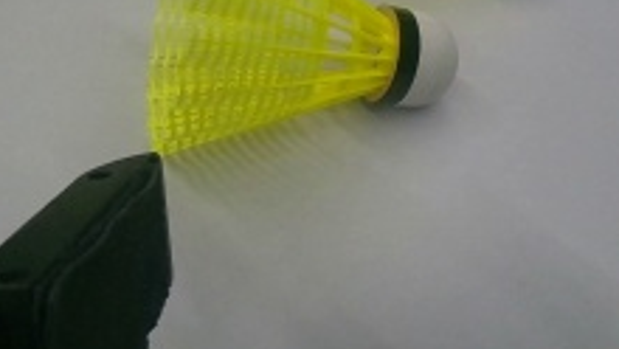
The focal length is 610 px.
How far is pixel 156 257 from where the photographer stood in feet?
0.30

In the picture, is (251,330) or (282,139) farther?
(282,139)

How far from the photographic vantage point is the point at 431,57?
0.16m

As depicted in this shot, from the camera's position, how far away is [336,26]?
0.15 m

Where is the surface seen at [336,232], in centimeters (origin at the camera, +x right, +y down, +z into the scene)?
(0.7, 1.4, 15.1)

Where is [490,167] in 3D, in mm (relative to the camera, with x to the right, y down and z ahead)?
(50, -2, 166)

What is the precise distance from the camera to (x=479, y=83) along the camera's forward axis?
186 millimetres

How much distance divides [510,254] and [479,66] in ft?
0.22

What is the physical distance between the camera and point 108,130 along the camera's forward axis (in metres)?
0.16

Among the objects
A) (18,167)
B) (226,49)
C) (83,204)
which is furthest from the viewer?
(18,167)

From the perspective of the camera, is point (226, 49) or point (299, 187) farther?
point (299, 187)

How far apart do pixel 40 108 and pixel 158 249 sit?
0.09 m

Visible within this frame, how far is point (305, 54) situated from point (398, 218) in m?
0.05

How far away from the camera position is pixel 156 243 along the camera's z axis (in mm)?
92

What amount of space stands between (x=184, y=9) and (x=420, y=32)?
6.1cm

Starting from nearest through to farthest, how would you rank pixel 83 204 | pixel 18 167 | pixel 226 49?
pixel 83 204 → pixel 226 49 → pixel 18 167

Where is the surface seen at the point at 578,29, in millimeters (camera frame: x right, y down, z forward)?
(94, -51, 205)

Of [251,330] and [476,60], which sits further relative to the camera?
[476,60]

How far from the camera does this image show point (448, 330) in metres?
0.14

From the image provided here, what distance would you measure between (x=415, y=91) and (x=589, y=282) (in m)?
0.07

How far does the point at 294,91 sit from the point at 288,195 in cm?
2.7

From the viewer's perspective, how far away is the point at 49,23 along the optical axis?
185mm

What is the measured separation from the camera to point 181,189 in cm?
15.6
